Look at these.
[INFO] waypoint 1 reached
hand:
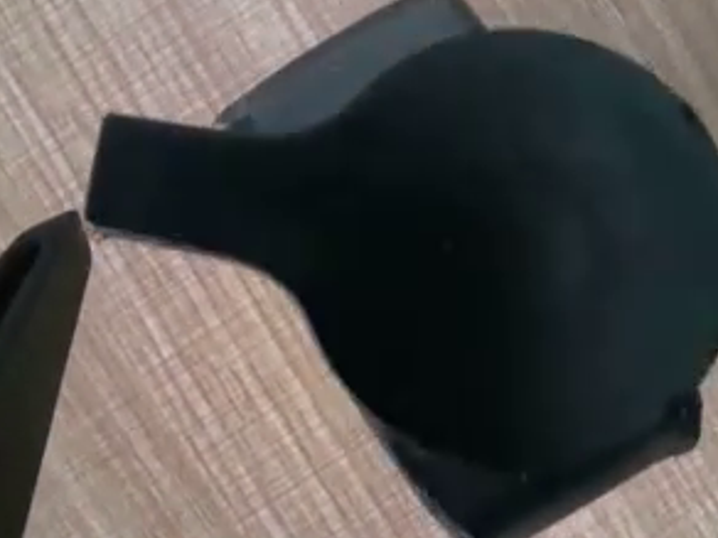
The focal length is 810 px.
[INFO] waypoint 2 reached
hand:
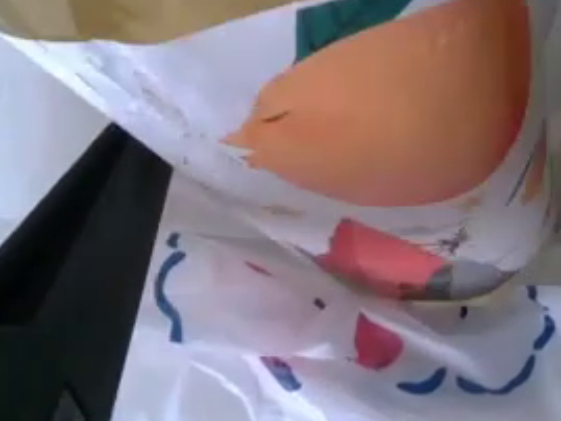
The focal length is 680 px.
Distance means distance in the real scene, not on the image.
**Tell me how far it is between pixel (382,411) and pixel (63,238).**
6.5 centimeters

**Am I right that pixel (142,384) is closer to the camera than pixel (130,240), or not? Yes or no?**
no

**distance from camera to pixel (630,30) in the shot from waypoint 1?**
19.1 centimeters

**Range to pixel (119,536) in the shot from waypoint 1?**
18.2 centimeters

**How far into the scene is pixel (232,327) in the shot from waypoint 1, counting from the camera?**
18.5 centimeters

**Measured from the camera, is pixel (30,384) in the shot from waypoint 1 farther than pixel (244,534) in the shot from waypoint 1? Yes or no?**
no

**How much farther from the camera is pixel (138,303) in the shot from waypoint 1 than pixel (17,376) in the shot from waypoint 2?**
10.8 centimeters

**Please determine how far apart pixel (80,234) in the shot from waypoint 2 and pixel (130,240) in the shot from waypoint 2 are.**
1.4 centimeters

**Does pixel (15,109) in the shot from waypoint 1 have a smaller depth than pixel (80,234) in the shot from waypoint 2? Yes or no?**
no

